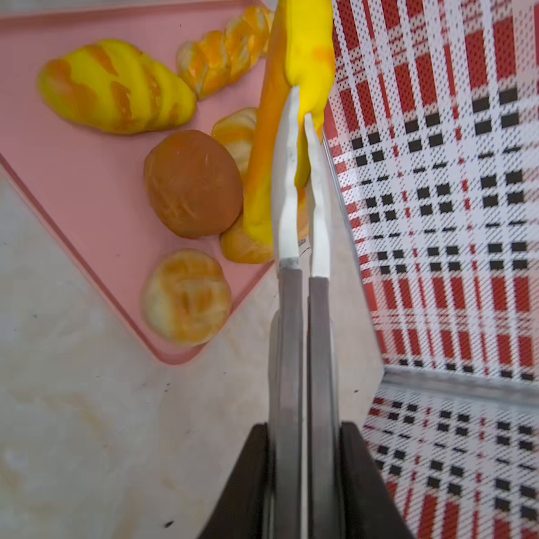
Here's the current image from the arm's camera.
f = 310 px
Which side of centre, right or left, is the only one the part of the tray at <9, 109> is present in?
left
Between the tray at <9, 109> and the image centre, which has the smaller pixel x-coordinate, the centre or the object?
the object
